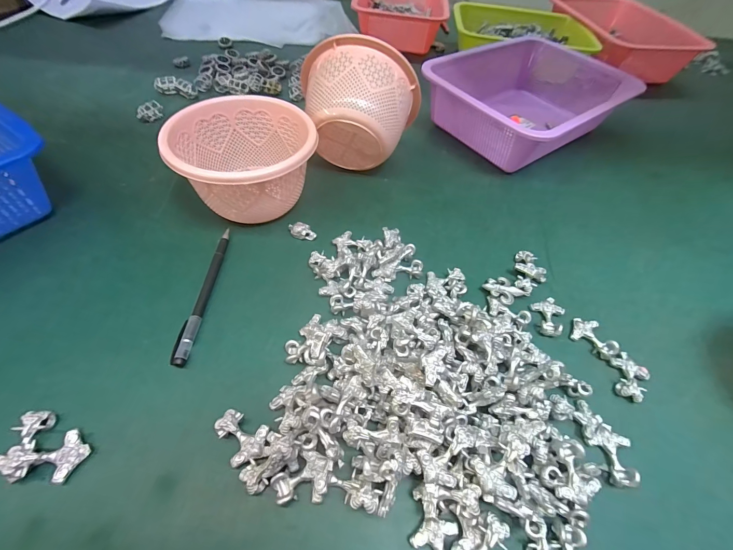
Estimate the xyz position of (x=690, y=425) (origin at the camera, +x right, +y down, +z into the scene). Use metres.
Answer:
(0.269, 0.125, 0.275)

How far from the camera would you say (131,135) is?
462 mm

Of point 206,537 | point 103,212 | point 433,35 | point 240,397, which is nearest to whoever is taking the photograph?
point 206,537

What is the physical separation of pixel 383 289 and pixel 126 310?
236 millimetres

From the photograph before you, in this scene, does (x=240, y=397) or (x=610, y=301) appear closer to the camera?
(x=240, y=397)

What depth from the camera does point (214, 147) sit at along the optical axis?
1.285ft

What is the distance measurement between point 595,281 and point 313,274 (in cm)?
30.3

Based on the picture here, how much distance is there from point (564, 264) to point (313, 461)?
0.327 metres

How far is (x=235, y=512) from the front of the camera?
21.5cm

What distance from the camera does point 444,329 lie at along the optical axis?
289 millimetres

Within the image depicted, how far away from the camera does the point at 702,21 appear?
1264 millimetres

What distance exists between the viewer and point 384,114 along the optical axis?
0.369 meters

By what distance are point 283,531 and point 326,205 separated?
31.0 centimetres

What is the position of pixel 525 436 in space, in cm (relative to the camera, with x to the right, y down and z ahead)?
(11.4, 11.5, 23.7)

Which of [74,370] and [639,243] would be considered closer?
[74,370]

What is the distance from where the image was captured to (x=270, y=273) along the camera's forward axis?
1.113 ft

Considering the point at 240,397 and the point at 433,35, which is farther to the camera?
the point at 433,35

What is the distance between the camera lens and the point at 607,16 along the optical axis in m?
0.772

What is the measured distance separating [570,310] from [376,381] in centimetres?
22.0

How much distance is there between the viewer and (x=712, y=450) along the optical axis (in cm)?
26.3

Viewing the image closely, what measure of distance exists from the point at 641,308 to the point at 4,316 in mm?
594

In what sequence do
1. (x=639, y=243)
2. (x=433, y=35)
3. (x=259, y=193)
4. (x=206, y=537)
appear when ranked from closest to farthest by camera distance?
(x=206, y=537), (x=259, y=193), (x=639, y=243), (x=433, y=35)

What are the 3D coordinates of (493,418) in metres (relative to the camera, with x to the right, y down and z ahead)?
(0.097, 0.110, 0.253)
